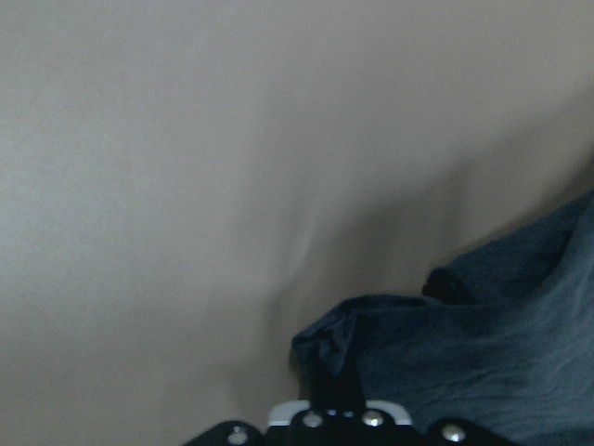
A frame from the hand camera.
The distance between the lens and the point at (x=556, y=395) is 0.206 metres.
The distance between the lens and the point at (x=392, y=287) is 0.185 metres.
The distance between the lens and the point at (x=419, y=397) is 0.184 metres.
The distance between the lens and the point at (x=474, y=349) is 0.186 metres.
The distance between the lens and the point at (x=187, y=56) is 0.121 metres.
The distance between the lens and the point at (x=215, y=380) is 0.154 metres.
